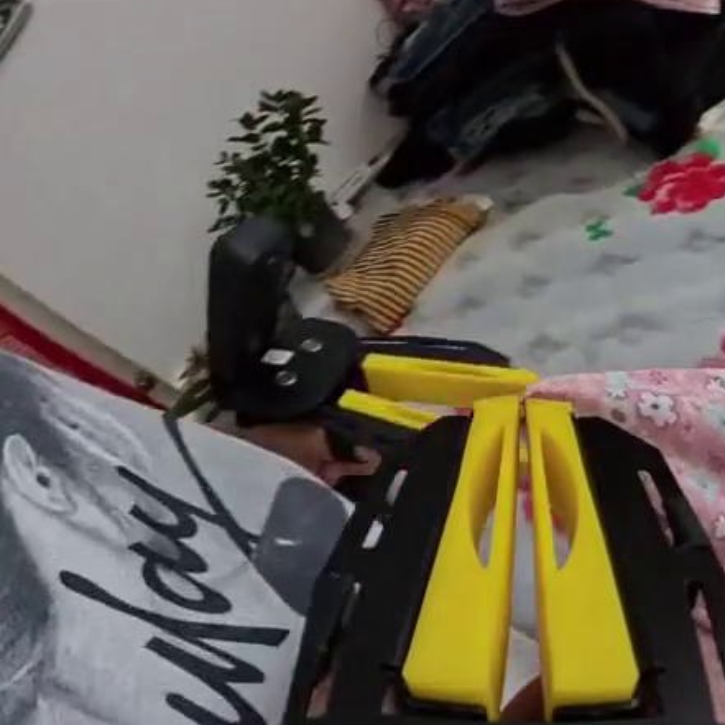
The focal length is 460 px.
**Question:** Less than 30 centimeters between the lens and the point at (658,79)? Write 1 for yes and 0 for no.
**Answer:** 0

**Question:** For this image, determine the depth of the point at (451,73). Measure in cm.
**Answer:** 69.8

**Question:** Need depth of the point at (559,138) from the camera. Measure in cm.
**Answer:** 70.8

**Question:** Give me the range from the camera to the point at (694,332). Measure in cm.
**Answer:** 31.9

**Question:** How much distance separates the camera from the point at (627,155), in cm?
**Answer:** 55.0

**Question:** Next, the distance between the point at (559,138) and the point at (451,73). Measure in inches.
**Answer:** 8.6

